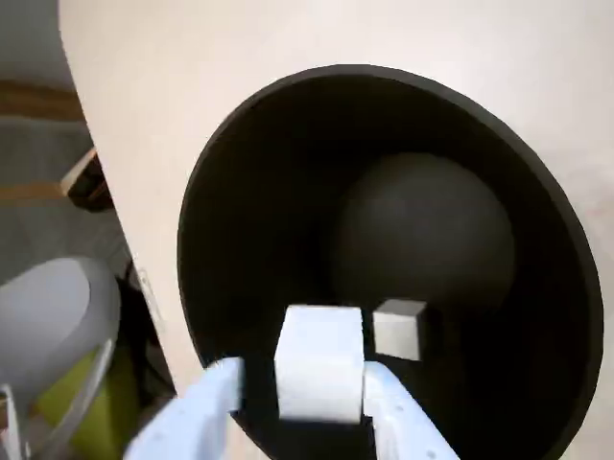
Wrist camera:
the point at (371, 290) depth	22.4 centimetres
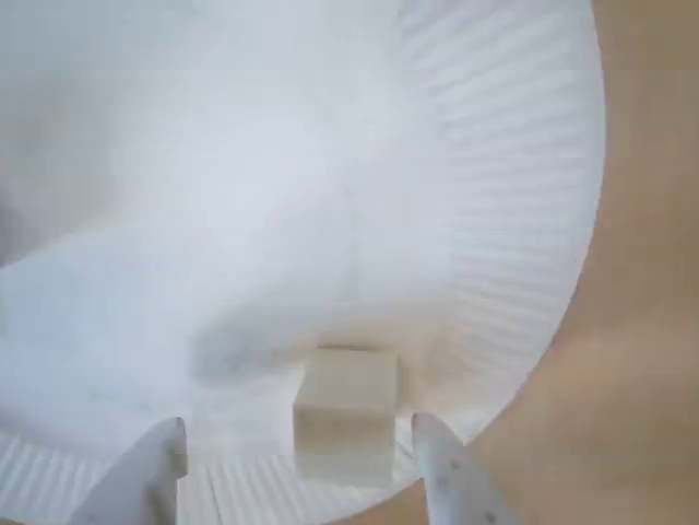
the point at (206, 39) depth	10.9 centimetres
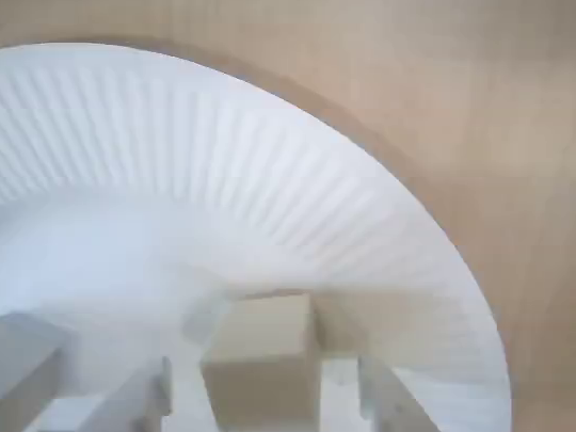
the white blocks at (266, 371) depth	10.8 centimetres
